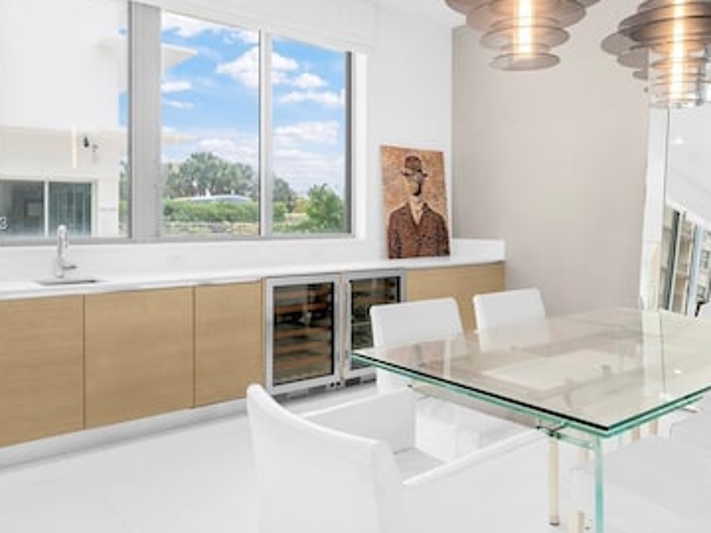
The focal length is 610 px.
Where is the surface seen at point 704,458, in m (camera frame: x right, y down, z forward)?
(0.99, 0.54, 1.73)

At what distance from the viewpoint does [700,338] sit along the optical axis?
227 centimetres

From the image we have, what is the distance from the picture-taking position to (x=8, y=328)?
283 centimetres

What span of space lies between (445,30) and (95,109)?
291cm

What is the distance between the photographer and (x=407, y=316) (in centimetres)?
247

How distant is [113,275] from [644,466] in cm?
290

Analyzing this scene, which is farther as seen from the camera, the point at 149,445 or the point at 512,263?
the point at 512,263

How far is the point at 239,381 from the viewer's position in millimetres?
3574

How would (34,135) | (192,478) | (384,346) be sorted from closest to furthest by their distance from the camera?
(384,346) < (192,478) < (34,135)

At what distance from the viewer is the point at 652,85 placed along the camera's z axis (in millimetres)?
2269

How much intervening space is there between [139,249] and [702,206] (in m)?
3.37

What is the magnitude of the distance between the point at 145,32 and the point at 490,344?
2843mm

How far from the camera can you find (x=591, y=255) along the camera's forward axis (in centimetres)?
419

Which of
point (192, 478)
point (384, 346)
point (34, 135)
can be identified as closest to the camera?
point (384, 346)

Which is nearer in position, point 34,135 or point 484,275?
point 34,135

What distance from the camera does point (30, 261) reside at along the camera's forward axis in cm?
332

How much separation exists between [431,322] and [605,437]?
1187mm

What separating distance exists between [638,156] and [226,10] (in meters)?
2.83

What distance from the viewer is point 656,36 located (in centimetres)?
200

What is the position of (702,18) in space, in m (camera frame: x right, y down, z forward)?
(1.14, -0.82, 1.90)

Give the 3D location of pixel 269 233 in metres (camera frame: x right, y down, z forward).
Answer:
(-0.60, -0.24, 4.34)

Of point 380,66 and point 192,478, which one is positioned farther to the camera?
point 380,66

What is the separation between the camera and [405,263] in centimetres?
435
